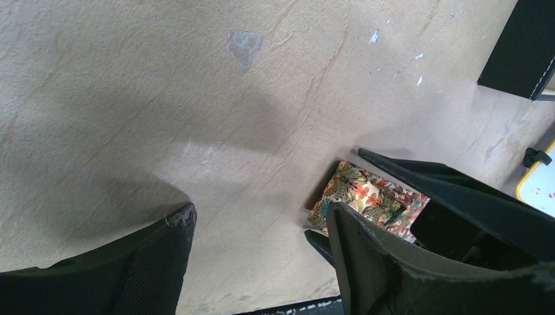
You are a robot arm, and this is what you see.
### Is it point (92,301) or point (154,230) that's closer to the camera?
Point (92,301)

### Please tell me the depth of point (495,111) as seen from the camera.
33.0 cm

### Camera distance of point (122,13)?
9.6 cm

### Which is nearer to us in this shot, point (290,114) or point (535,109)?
Point (290,114)

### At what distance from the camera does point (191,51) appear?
11.4 cm

